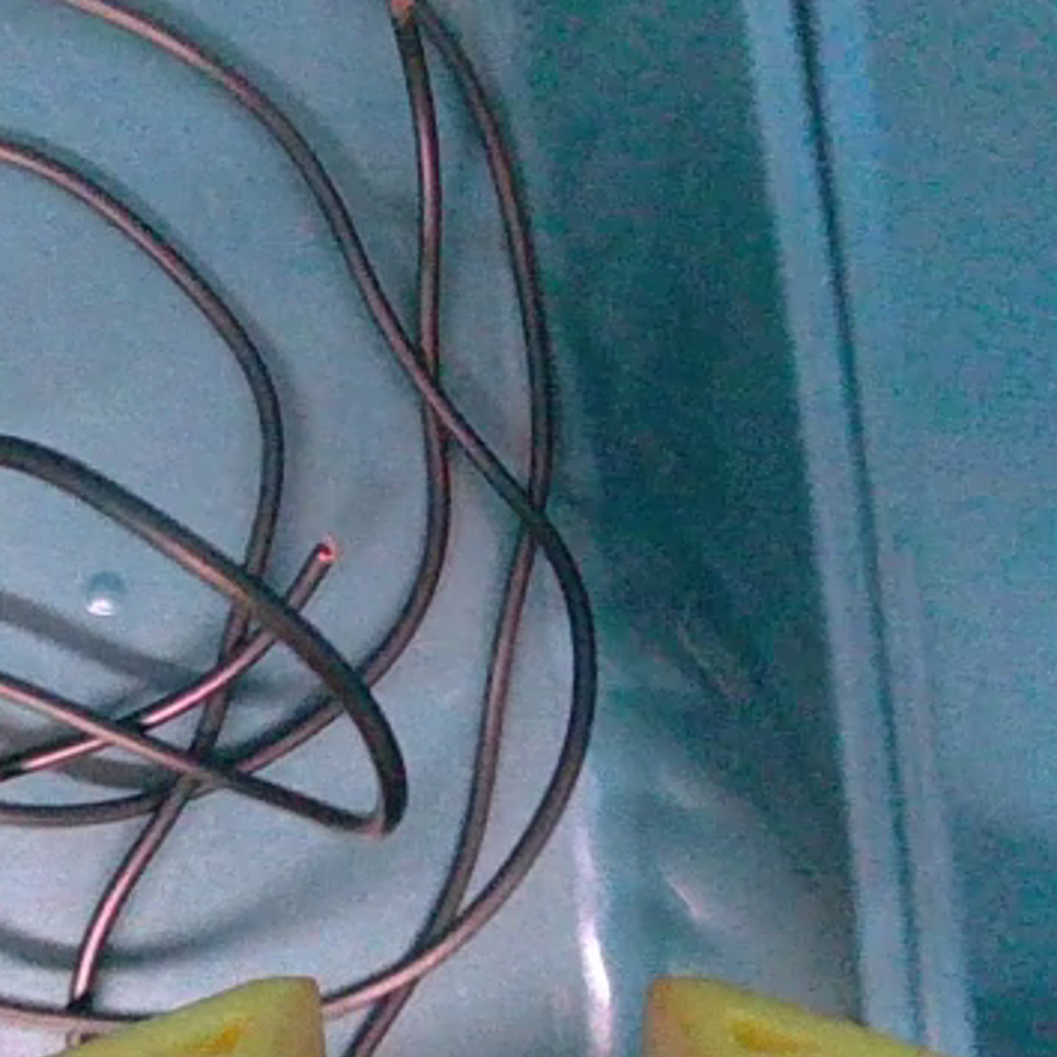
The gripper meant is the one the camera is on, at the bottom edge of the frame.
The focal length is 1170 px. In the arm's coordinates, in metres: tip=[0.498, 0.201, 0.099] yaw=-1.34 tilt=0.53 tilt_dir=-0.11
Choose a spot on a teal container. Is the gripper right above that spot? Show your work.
Teal container: pixel (977, 246)
Going straight down, the gripper lands at: (378, 859)
Offset right in the picture ~ 0.099 m
Offset up in the picture ~ 0.095 m
Picture right, in the arm's axes = (cos(yaw), sin(yaw)) = (cos(-1.34), sin(-1.34)) = (0.229, -0.973)
Picture up, in the arm's axes = (-sin(yaw), cos(yaw)) = (0.973, 0.229)
Move = offset right * picture right + offset up * picture up = 0.099 * (0.229, -0.973) + 0.095 * (0.973, 0.229) = (0.115, -0.075) m
Goal = tip + move = (0.498, 0.201) + (0.115, -0.075) = (0.613, 0.126) m
Length of the move = sqrt(0.115**2 + (-0.075)**2) = 0.137 m
Lined up (within 0.02 m)? 0.137 >= 0.02, so no
